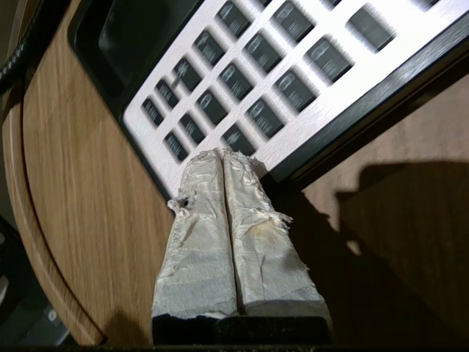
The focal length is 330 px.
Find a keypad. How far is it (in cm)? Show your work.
Pixel: (324, 54)
Edges: (314, 45), (343, 74)
Size in the image = √((343 - 314)² + (74 - 45)²) = 41 px
True size ≈ 1.5 cm
Depth = focal length × true size / size in the image = 330 × 1.5 / 41 = 12.1 cm
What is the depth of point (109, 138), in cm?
21.9
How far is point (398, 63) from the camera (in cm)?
10.2
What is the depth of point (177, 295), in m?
0.072
